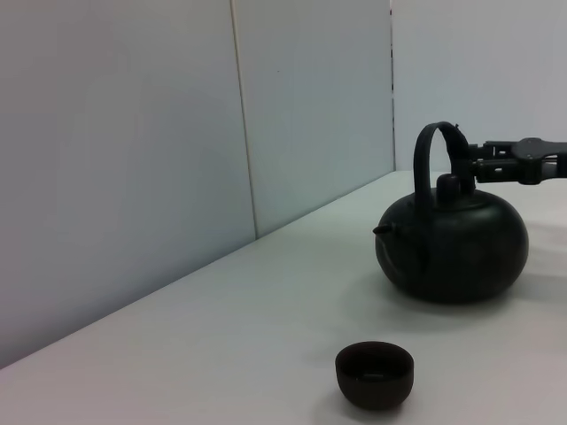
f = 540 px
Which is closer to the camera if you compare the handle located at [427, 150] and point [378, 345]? point [378, 345]
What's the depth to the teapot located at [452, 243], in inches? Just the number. 17.9
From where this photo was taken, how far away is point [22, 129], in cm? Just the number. 45.8
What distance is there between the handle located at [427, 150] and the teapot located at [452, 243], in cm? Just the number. 8.2
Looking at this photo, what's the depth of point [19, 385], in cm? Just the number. 42.8
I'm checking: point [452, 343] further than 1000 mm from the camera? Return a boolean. false
